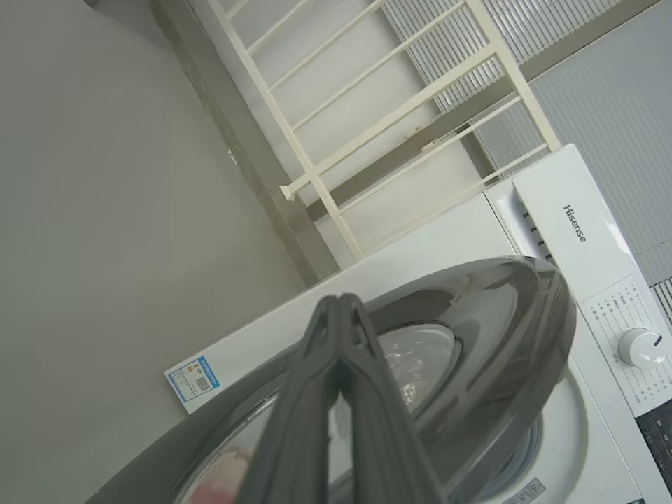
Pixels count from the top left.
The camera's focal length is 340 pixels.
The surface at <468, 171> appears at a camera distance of 122 centimetres.
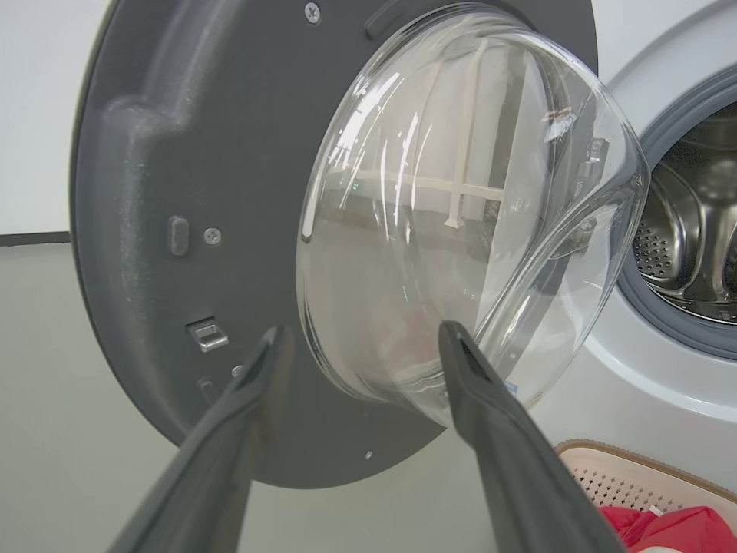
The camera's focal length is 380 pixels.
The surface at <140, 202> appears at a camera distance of 11 centimetres.
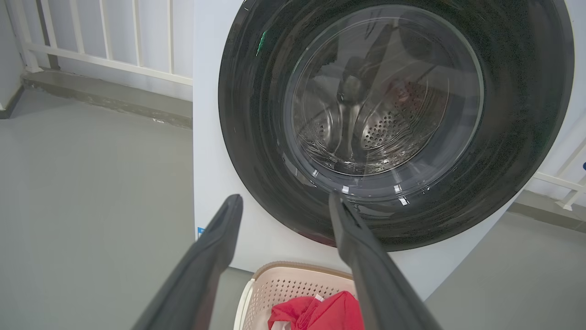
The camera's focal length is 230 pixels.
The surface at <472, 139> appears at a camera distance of 32 centimetres.
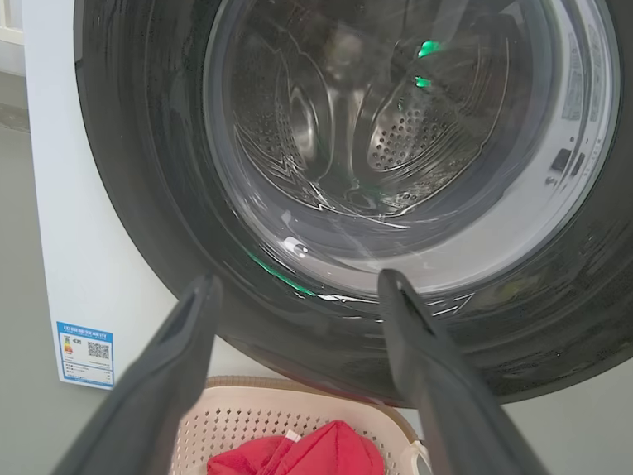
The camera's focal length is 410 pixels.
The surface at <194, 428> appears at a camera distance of 45 centimetres.
